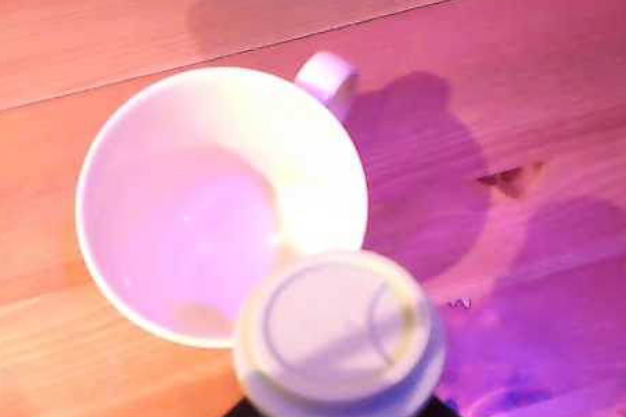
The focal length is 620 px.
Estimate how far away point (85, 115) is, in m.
0.260
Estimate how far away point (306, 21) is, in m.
0.260
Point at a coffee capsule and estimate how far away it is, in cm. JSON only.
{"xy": [337, 342], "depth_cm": 9.3}
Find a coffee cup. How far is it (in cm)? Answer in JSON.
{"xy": [195, 220], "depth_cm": 24.4}
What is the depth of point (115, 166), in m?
0.184
